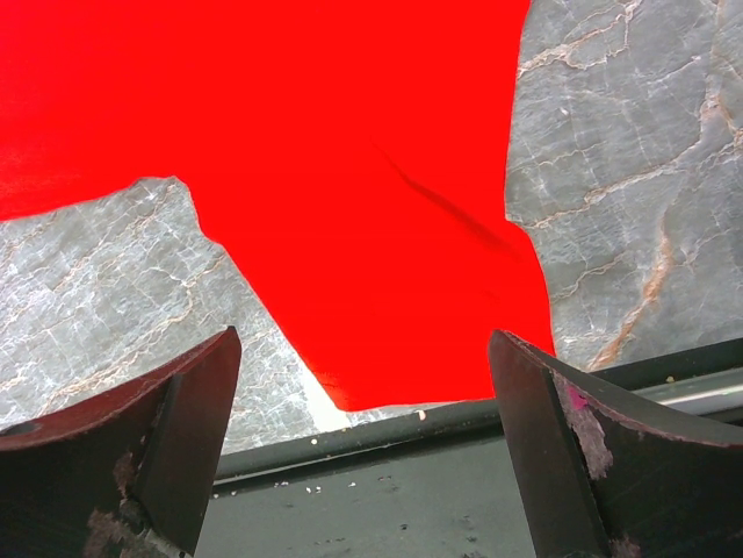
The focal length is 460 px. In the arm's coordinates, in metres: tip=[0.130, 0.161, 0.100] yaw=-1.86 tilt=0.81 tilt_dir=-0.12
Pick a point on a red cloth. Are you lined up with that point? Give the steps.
Red cloth: pixel (276, 105)
Where the gripper would land, going straight down: (395, 307)
Error right in the picture ≈ -0.062 m
Error up in the picture ≈ 0.106 m
Picture right, in the arm's axes = (cos(yaw), sin(yaw)) = (cos(-1.86), sin(-1.86)) = (-0.285, -0.958)
Picture up, in the arm's axes = (-sin(yaw), cos(yaw)) = (0.958, -0.285)
Move = error right * picture right + error up * picture up = -0.062 * (-0.285, -0.958) + 0.106 * (0.958, -0.285) = (0.119, 0.029) m
New position = tip + move = (0.130, 0.161) + (0.119, 0.029) = (0.249, 0.190) m
Length of the move = sqrt(0.119^2 + 0.029^2) = 0.122 m
Lined up (within 0.02 m)? 0.122 >= 0.02, so no
